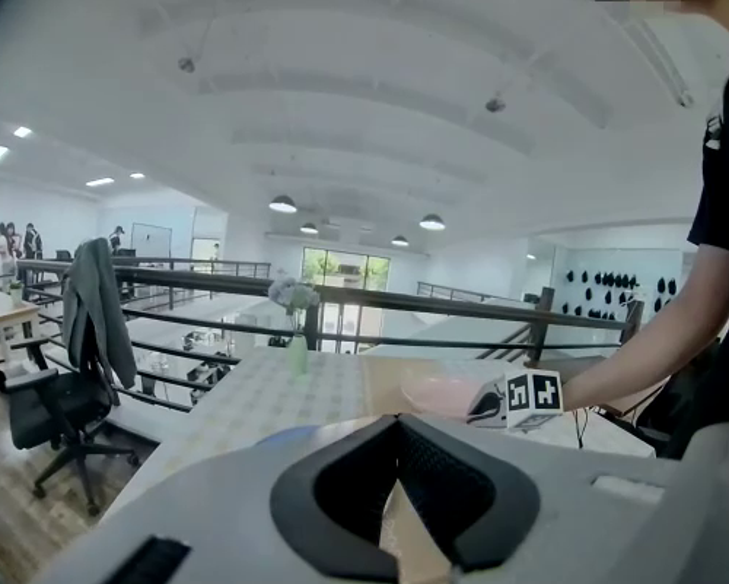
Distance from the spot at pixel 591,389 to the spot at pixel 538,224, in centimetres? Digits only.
381.0
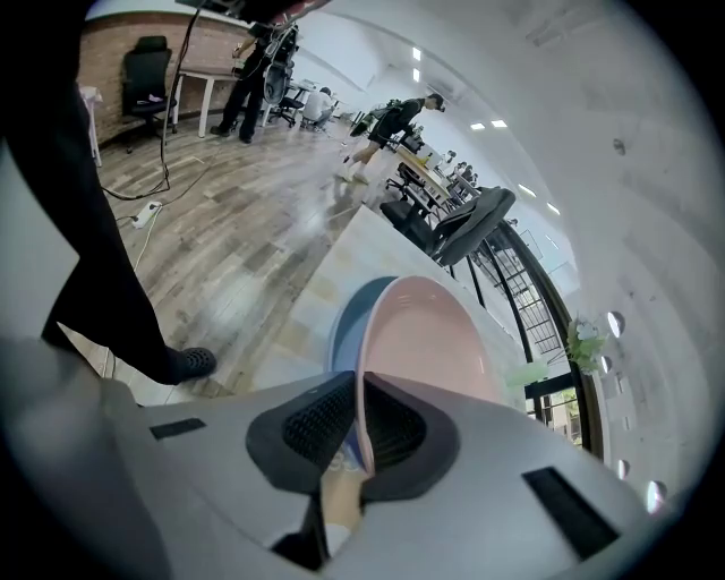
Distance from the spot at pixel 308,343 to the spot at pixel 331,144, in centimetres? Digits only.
398.9
